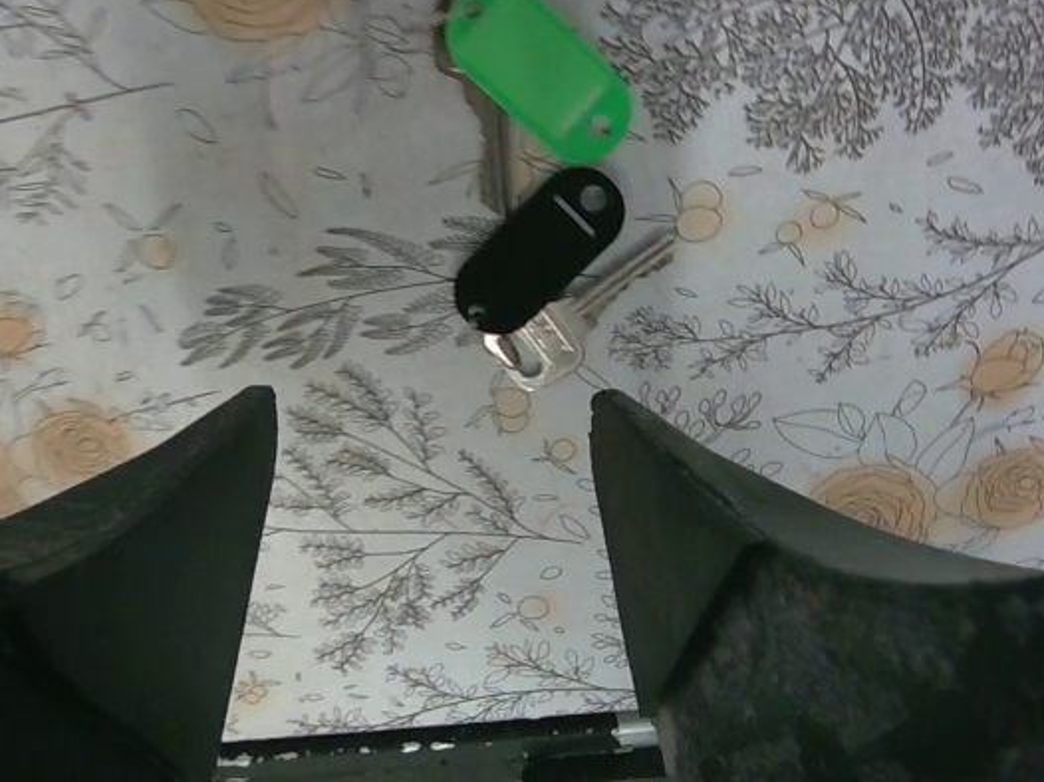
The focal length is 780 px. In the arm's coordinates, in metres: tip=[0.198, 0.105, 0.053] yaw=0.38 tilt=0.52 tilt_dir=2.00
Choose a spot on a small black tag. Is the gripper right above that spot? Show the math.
Small black tag: at (562, 227)
Going straight down, the gripper lands at: (440, 318)
Gap right in the picture ≈ 0.029 m
Gap up in the picture ≈ 0.024 m
Picture right, in the arm's axes = (cos(yaw), sin(yaw)) = (cos(0.38), sin(0.38)) = (0.929, 0.371)
Picture up, in the arm's axes = (-sin(yaw), cos(yaw)) = (-0.371, 0.929)
Move = gap right * picture right + gap up * picture up = 0.029 * (0.929, 0.371) + 0.024 * (-0.371, 0.929) = (0.018, 0.033) m
Target = tip + move = (0.198, 0.105) + (0.018, 0.033) = (0.216, 0.138) m
Length of the move = sqrt(0.018^2 + 0.033^2) = 0.038 m
Lined up (within 0.02 m)? 0.038 >= 0.02, so no
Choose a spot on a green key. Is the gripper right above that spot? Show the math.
Green key: at (511, 42)
Going straight down, the gripper lands at: (440, 318)
Gap right in the picture ≈ 0.016 m
Gap up in the picture ≈ 0.066 m
Picture right, in the arm's axes = (cos(yaw), sin(yaw)) = (cos(0.38), sin(0.38)) = (0.929, 0.371)
Picture up, in the arm's axes = (-sin(yaw), cos(yaw)) = (-0.371, 0.929)
Move = gap right * picture right + gap up * picture up = 0.016 * (0.929, 0.371) + 0.066 * (-0.371, 0.929) = (-0.010, 0.067) m
Target = tip + move = (0.198, 0.105) + (-0.010, 0.067) = (0.188, 0.172) m
Length of the move = sqrt((-0.010)^2 + 0.067^2) = 0.068 m
Lined up (within 0.02 m)? 0.068 >= 0.02, so no
